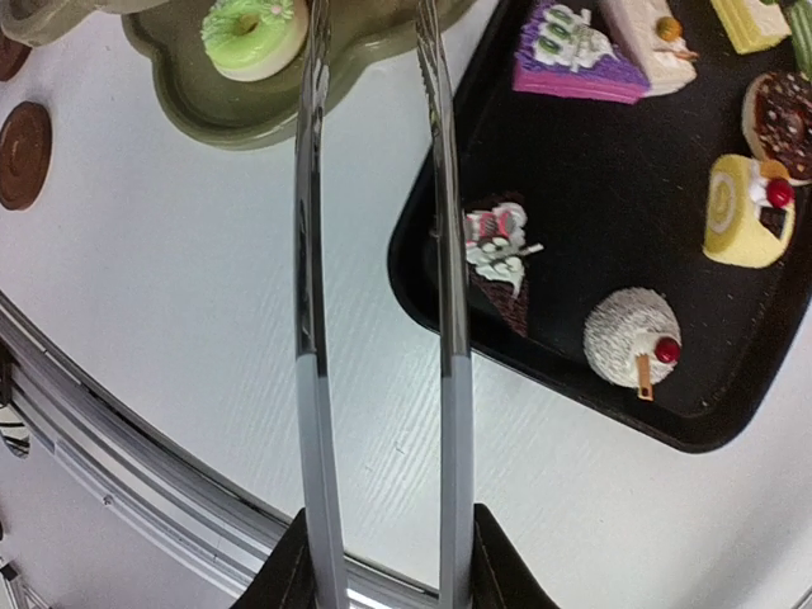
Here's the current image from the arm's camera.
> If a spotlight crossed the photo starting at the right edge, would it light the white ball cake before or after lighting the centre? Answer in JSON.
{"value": "before"}
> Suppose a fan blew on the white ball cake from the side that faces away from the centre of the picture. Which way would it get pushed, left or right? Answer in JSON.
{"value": "left"}
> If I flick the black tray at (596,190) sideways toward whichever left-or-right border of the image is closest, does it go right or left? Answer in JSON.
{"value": "right"}
